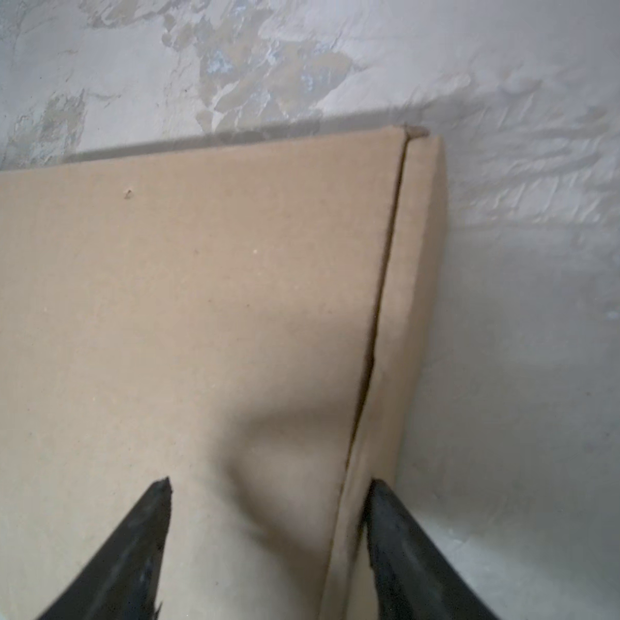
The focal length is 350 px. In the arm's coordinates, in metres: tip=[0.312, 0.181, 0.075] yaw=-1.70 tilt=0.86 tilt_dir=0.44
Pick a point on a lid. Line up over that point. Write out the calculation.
Lid: pixel (177, 322)
Going straight down, the gripper lands at: (275, 498)
Offset right in the picture ~ -0.038 m
Offset up in the picture ~ 0.052 m
Picture right, in the arm's axes = (cos(yaw), sin(yaw)) = (cos(-1.70), sin(-1.70)) = (-0.129, -0.992)
Picture up, in the arm's axes = (-sin(yaw), cos(yaw)) = (0.992, -0.129)
Move = offset right * picture right + offset up * picture up = -0.038 * (-0.129, -0.992) + 0.052 * (0.992, -0.129) = (0.056, 0.031) m
New position = tip + move = (0.312, 0.181) + (0.056, 0.031) = (0.368, 0.212) m
Distance to move = sqrt(0.056**2 + 0.031**2) = 0.064 m
Already lined up (within 0.02 m)? 0.064 >= 0.02, so no
